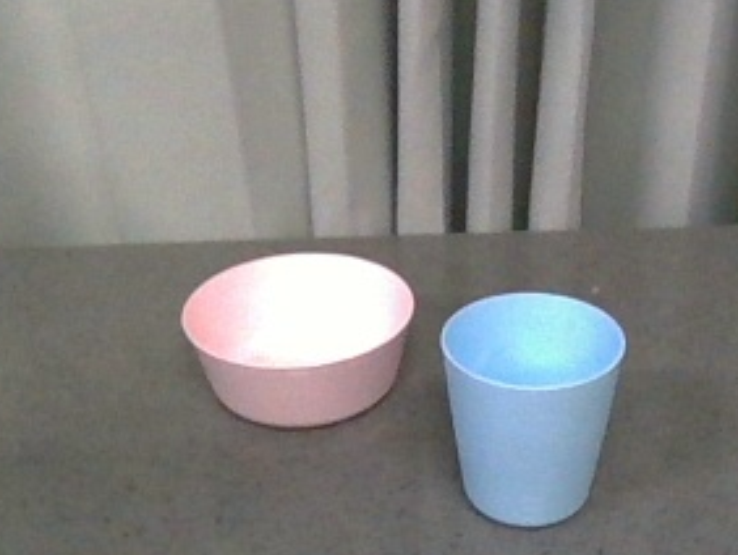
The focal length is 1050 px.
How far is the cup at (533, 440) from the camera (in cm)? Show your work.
Physical size: about 10.3 cm
Endpoints: (533, 294), (533, 527)
Size in the image = 527 - 294 = 233 px
Depth = focal length * physical size / size in the image = 1050 * 10.3 / 233 = 46.4 cm
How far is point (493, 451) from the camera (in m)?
0.435
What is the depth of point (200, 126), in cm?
66.8
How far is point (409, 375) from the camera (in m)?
0.559
